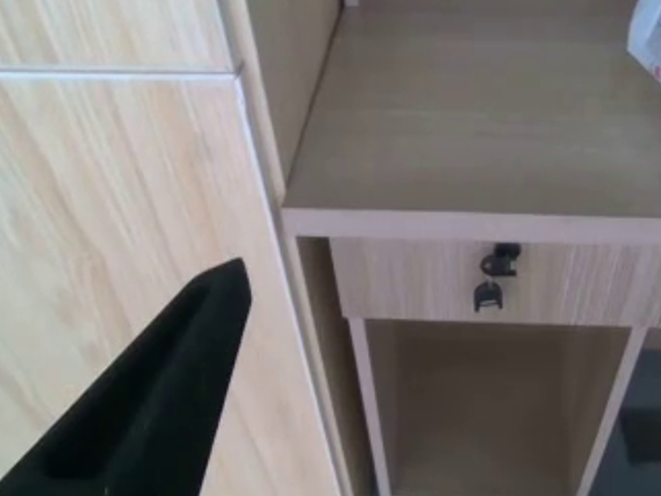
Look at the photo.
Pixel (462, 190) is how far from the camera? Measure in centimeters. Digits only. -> 52.0
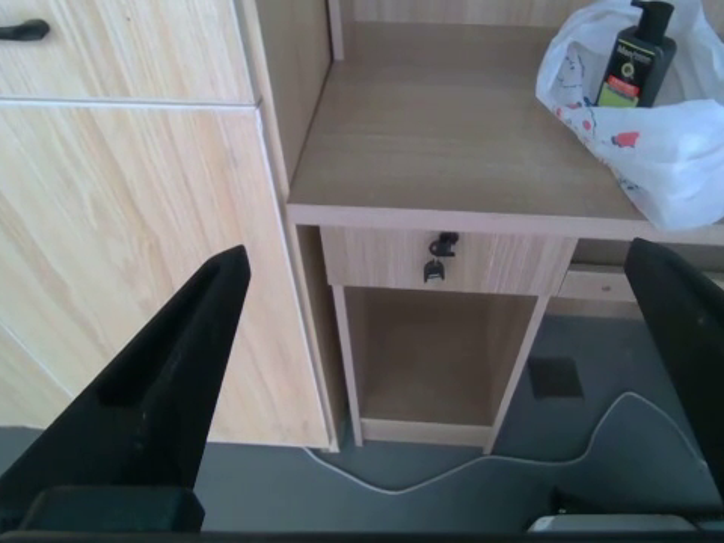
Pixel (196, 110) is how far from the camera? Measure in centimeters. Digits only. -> 45.1
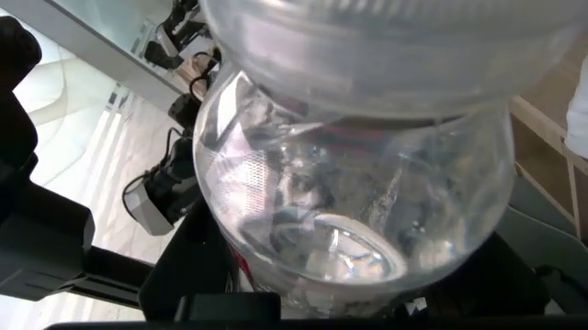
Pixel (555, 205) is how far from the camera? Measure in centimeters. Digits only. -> 87.9
